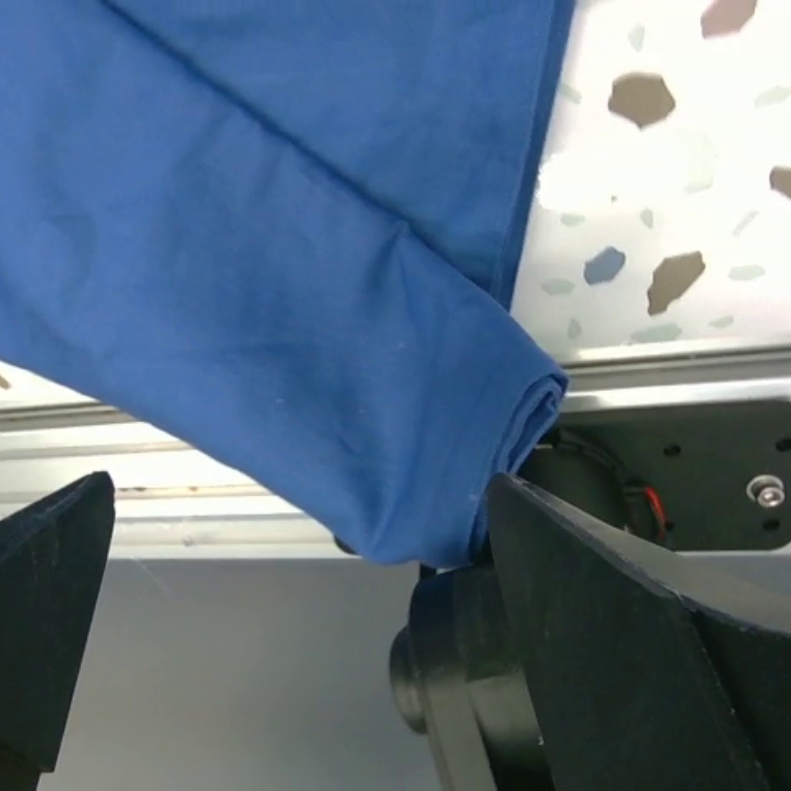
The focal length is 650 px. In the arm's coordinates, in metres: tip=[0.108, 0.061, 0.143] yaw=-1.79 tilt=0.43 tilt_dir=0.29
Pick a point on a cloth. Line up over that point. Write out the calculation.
Cloth: pixel (18, 177)
Where the gripper would land: (365, 317)
Gap right in the picture ≈ -0.133 m
Gap up in the picture ≈ 0.047 m
Picture right, in the arm's axes = (cos(yaw), sin(yaw)) = (cos(-1.79), sin(-1.79)) = (-0.217, -0.976)
Picture up, in the arm's axes = (-sin(yaw), cos(yaw)) = (0.976, -0.217)
Move = gap right × picture right + gap up × picture up = -0.133 × (-0.217, -0.976) + 0.047 × (0.976, -0.217) = (0.075, 0.120) m
Target = tip + move = (0.108, 0.061) + (0.075, 0.120) = (0.183, 0.181) m
Length of the move = √(0.075² + 0.120²) = 0.142 m
Lined up before the move (within 0.02 m)? 0.142 ≥ 0.02, so no
